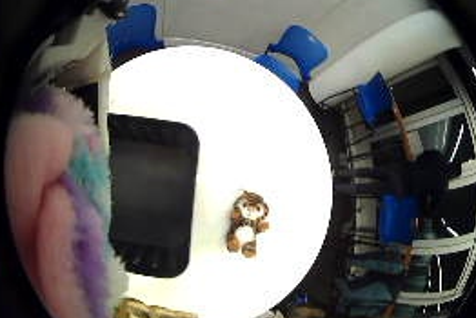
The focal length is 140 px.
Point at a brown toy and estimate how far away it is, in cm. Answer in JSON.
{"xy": [249, 213], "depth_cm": 31.9}
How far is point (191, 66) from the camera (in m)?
0.388
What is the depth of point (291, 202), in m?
0.468
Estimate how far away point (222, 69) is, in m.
0.439
